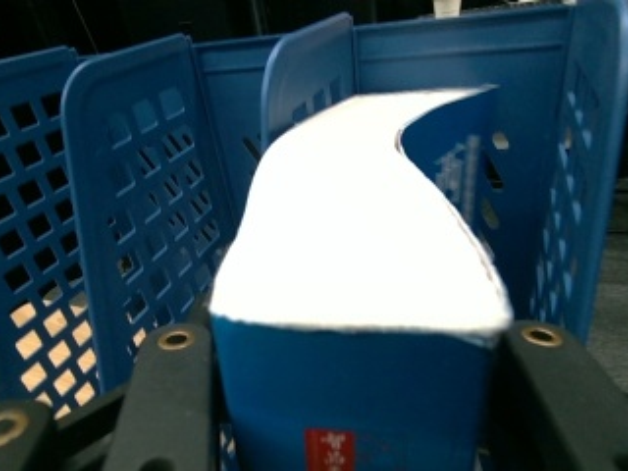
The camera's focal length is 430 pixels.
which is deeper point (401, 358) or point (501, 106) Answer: That's point (501, 106).
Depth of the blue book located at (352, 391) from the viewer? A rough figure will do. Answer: About 6 cm.
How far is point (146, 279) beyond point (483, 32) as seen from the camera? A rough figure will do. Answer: by 3 cm
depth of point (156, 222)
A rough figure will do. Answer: 20 cm or so.
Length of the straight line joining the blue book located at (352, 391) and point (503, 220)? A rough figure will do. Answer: Straight line: 16 cm.
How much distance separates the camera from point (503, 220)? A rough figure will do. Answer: Close to 20 cm.
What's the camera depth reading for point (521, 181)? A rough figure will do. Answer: About 19 cm.
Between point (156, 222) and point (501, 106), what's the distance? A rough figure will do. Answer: Somewhere around 16 cm.
